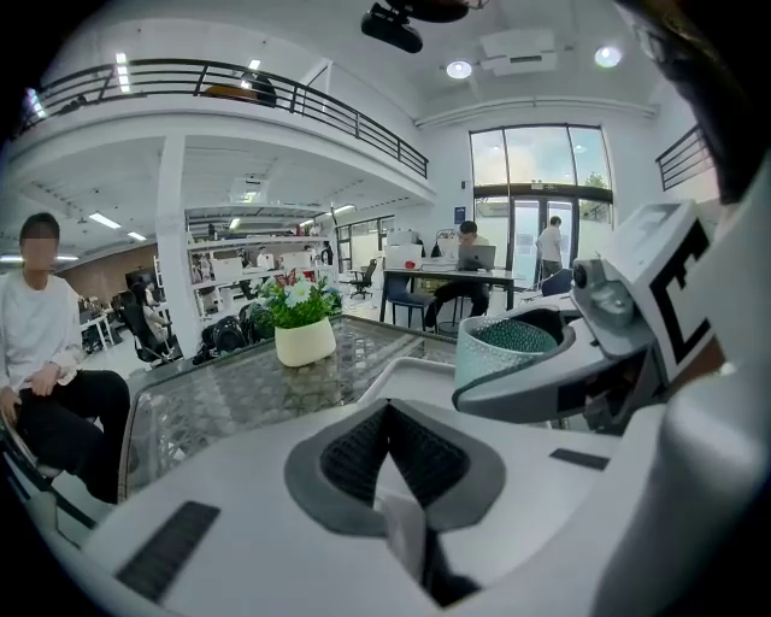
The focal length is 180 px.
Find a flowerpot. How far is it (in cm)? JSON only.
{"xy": [301, 346], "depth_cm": 31.8}
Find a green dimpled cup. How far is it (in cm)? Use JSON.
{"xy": [488, 354], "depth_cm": 10.7}
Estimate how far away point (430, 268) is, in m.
1.325
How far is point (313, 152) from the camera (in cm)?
191.7
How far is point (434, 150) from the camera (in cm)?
400.8
